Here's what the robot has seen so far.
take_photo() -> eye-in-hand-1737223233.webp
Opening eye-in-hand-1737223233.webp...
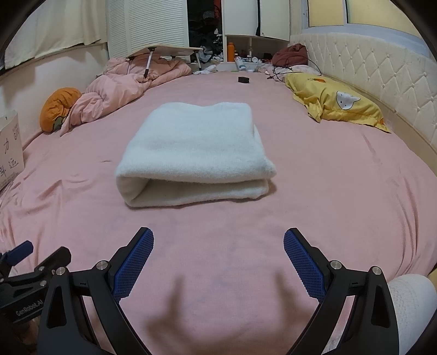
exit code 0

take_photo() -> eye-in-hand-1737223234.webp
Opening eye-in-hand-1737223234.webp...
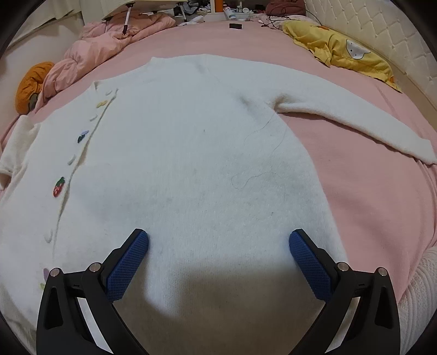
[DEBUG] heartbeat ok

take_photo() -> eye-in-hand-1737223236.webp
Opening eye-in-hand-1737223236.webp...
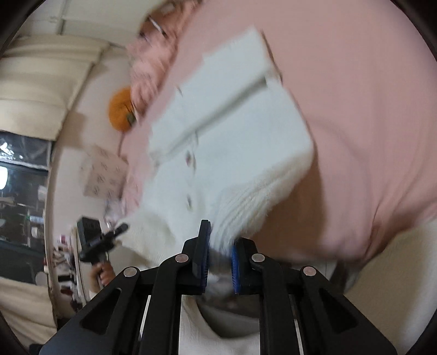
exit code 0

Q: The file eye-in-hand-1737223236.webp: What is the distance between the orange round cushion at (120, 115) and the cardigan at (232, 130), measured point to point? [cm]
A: around 101.1 cm
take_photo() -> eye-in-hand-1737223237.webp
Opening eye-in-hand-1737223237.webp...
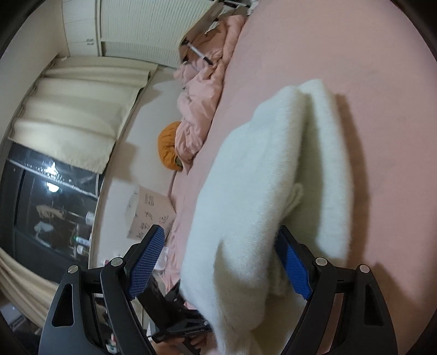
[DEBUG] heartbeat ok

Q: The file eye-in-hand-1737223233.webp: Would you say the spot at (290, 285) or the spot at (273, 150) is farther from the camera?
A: the spot at (273, 150)
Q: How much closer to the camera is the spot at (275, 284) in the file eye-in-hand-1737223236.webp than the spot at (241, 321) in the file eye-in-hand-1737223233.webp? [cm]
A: 6.2 cm
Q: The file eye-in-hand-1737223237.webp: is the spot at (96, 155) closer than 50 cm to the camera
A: no
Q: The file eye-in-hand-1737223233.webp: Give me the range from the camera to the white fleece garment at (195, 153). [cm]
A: around 22.1 cm
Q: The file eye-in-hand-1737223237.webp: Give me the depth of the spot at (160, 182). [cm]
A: around 117.9 cm
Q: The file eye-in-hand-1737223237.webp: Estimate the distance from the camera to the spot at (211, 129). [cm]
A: around 55.8 cm
